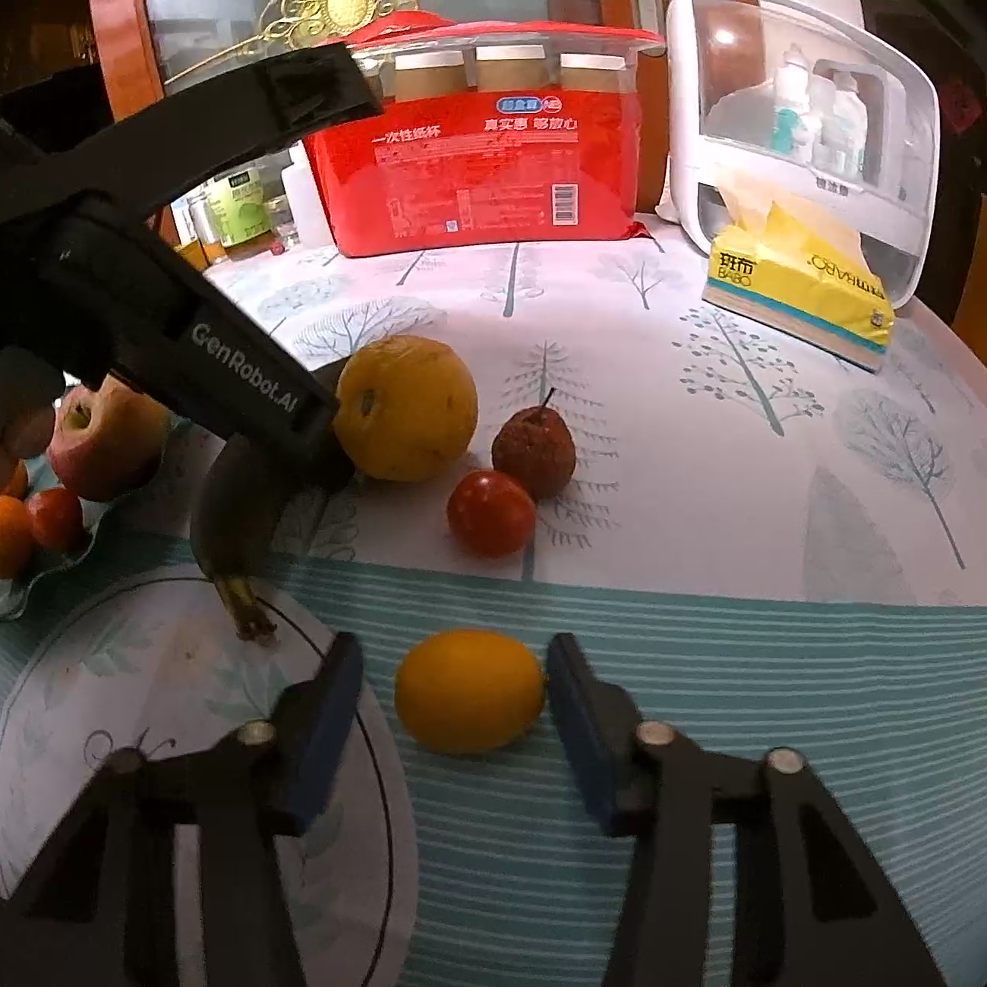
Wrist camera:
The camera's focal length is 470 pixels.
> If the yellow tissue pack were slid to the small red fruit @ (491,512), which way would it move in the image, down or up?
down
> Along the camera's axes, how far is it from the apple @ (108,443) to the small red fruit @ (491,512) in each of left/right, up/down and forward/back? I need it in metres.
right 0.164 m, then down 0.032 m, then back 0.022 m
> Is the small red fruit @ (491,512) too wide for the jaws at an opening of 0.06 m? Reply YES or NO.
NO
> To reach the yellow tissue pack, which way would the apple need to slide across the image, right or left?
right
